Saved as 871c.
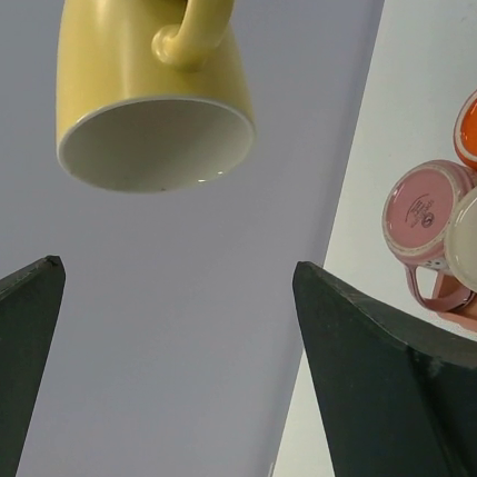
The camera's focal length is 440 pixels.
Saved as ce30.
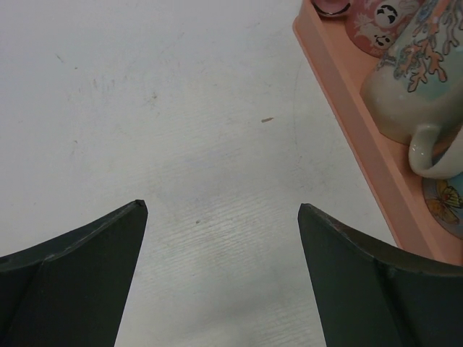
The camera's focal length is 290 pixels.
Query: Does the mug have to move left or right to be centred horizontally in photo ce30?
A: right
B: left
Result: B
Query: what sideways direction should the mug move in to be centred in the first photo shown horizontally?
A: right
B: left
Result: A
